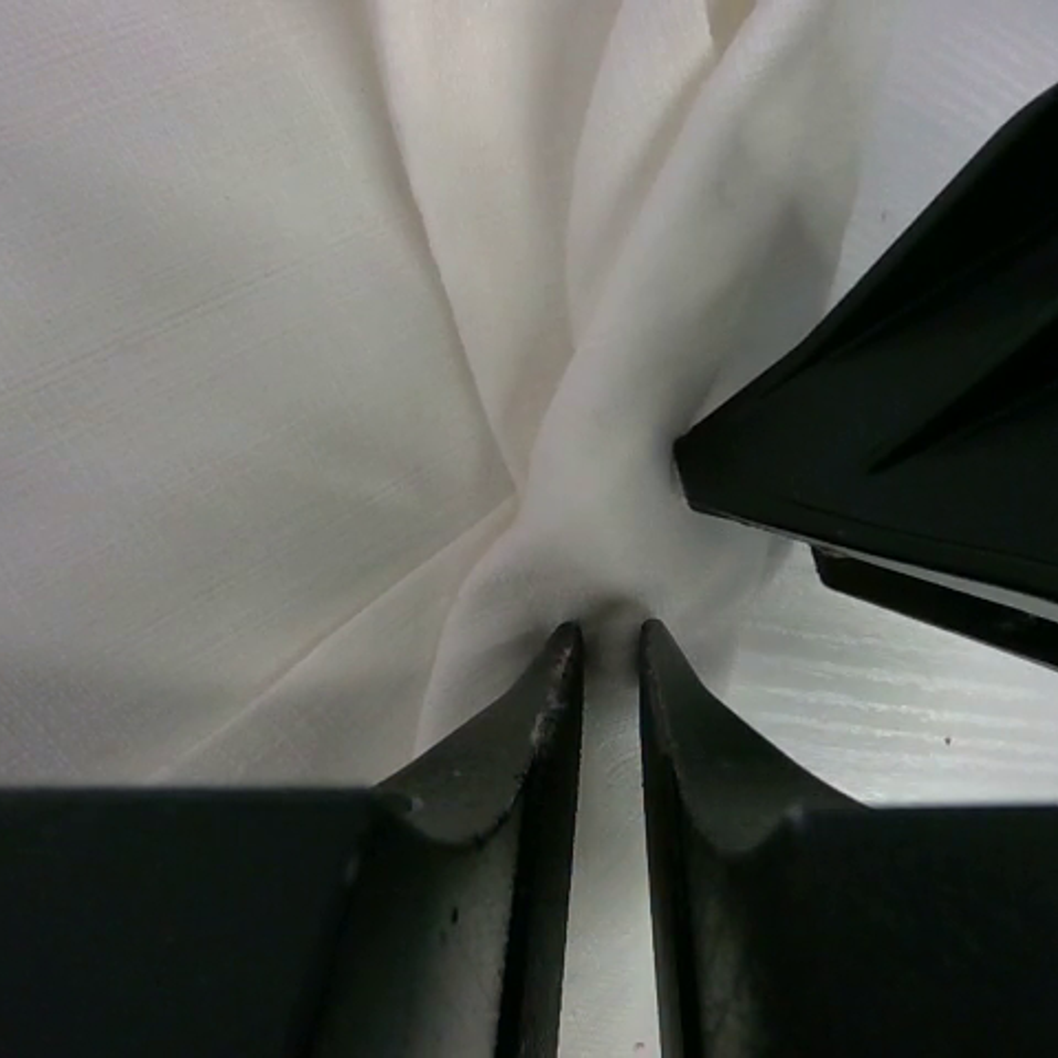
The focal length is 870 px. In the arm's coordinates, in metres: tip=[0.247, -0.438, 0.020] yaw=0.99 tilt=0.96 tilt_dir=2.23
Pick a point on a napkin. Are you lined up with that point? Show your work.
Napkin: pixel (225, 331)
Going straight down, the gripper lands at: (589, 636)
Gap right in the image ≈ -0.058 m
Gap up in the image ≈ 0.049 m
Image right, in the arm's axes = (cos(yaw), sin(yaw)) = (cos(0.99), sin(0.99)) = (0.549, 0.836)
Image up, in the arm's axes = (-sin(yaw), cos(yaw)) = (-0.836, 0.549)
Move = gap right × image right + gap up × image up = -0.058 × (0.549, 0.836) + 0.049 × (-0.836, 0.549) = (-0.073, -0.022) m
New position = tip + move = (0.247, -0.438) + (-0.073, -0.022) = (0.174, -0.460) m
Distance to move = √((-0.073)² + (-0.022)²) = 0.076 m
Lined up (within 0.02 m)? 0.076 ≥ 0.02, so no
